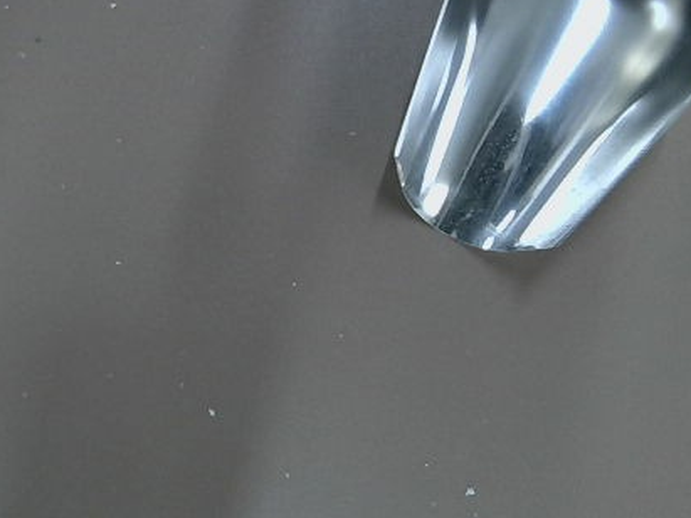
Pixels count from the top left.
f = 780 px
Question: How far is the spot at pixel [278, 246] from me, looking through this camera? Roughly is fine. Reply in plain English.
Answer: Seen from the camera, the spot at pixel [278, 246] lies at a depth of 30 cm.

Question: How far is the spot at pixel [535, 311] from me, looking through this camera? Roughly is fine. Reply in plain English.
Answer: Seen from the camera, the spot at pixel [535, 311] lies at a depth of 31 cm.

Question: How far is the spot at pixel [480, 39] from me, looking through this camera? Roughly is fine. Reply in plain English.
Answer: Seen from the camera, the spot at pixel [480, 39] lies at a depth of 28 cm.

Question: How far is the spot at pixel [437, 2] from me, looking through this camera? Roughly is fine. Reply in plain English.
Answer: Seen from the camera, the spot at pixel [437, 2] lies at a depth of 31 cm.

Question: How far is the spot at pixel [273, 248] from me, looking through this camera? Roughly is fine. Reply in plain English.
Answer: Seen from the camera, the spot at pixel [273, 248] lies at a depth of 30 cm.

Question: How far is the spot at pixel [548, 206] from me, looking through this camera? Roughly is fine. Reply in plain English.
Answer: Seen from the camera, the spot at pixel [548, 206] lies at a depth of 29 cm.

